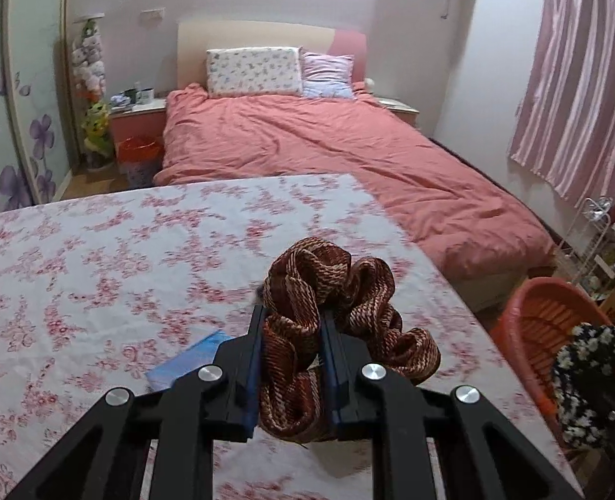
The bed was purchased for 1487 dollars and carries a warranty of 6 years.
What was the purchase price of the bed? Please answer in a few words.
1487 dollars
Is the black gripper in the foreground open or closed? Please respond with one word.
Open
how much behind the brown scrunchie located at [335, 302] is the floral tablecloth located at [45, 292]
around 114 millimetres
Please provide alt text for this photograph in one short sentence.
A black gripper is positioned at a bunched brown fabric item above a floral-patterned surface, with a bed in the background.
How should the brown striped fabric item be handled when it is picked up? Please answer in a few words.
Pinch a fold and lift gently
